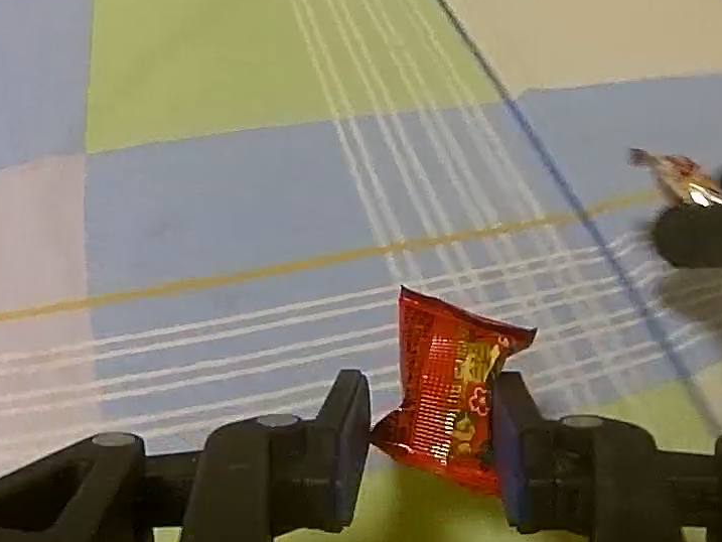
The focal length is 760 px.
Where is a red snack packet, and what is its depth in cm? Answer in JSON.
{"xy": [455, 352], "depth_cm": 16.1}
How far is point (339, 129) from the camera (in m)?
0.299
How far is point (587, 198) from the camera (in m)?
0.287
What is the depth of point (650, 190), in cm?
29.3
